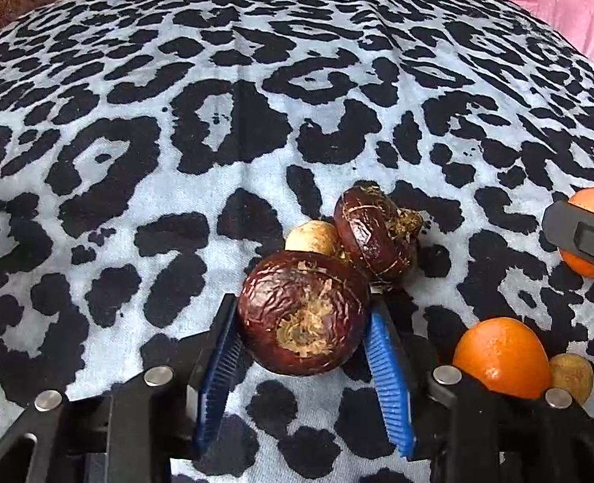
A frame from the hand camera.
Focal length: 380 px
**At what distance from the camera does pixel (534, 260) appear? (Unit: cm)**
16 cm or so.

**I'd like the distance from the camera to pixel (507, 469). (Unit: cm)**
Approximately 11 cm.

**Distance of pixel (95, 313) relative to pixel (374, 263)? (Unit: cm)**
I'd say 11 cm.

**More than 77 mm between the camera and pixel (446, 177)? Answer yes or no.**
yes

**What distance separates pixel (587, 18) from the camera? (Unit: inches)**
Estimated at 29 in.

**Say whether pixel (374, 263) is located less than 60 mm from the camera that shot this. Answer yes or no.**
no

